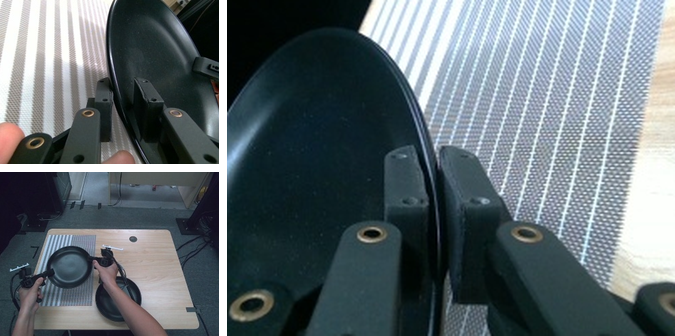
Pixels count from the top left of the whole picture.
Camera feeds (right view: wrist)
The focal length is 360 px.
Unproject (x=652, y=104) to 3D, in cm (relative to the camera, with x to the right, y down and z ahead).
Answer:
(9.5, -3.1, 18.8)

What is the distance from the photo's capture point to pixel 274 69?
0.189m

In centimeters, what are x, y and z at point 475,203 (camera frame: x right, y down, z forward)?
(0.5, 0.7, 7.8)

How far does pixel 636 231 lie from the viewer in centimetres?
17.1

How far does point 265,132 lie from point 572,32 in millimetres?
194

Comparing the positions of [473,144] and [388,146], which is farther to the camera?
[473,144]

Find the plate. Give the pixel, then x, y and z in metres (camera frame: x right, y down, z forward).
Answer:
(304, 162), at (-0.075, -0.003, 0.178)

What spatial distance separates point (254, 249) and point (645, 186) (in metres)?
0.195

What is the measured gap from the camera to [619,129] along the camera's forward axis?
7.56 inches

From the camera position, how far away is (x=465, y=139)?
9.91 inches

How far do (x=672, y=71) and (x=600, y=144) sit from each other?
47mm

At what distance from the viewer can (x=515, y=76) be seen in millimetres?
247

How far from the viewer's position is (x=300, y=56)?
0.178 metres

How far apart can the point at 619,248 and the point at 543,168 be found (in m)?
0.055

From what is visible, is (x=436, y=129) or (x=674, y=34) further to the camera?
(x=436, y=129)

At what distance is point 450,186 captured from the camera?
0.285 ft

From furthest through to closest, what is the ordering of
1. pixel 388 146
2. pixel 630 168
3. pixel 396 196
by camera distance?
1. pixel 630 168
2. pixel 388 146
3. pixel 396 196

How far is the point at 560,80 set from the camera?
0.735 feet
